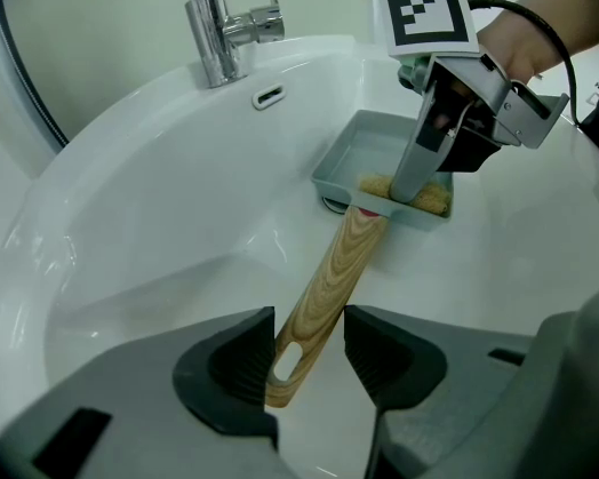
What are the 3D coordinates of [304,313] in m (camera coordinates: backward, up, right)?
(-0.104, -0.047, 0.003)

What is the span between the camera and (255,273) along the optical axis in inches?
6.98

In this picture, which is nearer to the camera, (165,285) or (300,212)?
(165,285)

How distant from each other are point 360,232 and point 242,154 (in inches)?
5.29

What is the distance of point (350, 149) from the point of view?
0.833ft

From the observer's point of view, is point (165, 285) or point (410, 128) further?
point (410, 128)

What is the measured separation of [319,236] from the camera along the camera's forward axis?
0.636 ft

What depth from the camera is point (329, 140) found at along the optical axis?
0.253 m

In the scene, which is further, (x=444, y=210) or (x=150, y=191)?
(x=444, y=210)

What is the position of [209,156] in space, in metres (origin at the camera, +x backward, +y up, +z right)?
(-0.132, 0.072, -0.080)

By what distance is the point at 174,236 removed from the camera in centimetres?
12.9

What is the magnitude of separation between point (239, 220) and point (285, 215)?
5.8 cm

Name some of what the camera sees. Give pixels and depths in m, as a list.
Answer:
- handle (328, 282): 0.112 m
- sponge (430, 199): 0.139 m
- pan (380, 156): 0.238 m

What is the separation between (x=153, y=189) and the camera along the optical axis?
0.107m

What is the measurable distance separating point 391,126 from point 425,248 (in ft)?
0.708

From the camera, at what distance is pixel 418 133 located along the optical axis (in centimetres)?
9.9

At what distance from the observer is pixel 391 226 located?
0.621 ft

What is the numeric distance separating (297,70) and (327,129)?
101 millimetres
